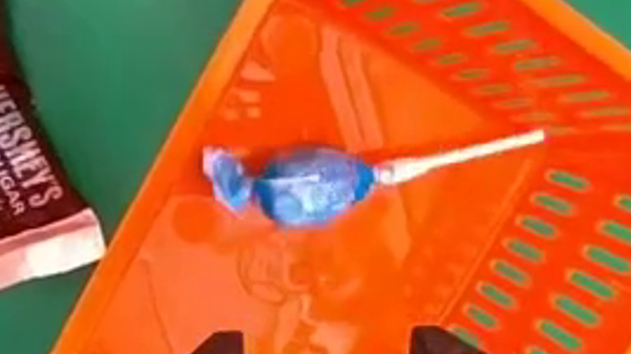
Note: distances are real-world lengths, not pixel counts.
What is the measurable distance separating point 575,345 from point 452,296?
0.04 metres

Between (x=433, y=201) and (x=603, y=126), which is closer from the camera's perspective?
(x=603, y=126)

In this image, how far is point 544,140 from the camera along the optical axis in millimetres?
212

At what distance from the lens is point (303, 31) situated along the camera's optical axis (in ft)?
0.64

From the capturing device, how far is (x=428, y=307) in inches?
8.54

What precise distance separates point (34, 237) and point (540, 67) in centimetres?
11.8

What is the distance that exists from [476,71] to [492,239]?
0.05 m

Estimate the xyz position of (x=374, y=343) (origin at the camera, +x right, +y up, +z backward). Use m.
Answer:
(0.016, -0.046, -0.214)

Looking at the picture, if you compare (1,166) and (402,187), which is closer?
(1,166)

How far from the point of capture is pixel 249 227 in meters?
0.20

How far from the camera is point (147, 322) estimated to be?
195 millimetres

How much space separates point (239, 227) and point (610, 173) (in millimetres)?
92

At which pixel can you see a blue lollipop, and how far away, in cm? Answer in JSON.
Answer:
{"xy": [310, 185], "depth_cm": 18.4}

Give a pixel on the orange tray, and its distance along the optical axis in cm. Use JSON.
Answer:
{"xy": [606, 272], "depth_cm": 18.6}

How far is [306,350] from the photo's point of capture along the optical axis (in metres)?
0.21

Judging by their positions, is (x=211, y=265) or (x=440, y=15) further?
(x=211, y=265)

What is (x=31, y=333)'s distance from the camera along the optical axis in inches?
7.46

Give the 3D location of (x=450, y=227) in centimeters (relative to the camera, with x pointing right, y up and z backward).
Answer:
(3.6, -1.4, -21.5)

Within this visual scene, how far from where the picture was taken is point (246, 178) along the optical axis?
19.2 centimetres
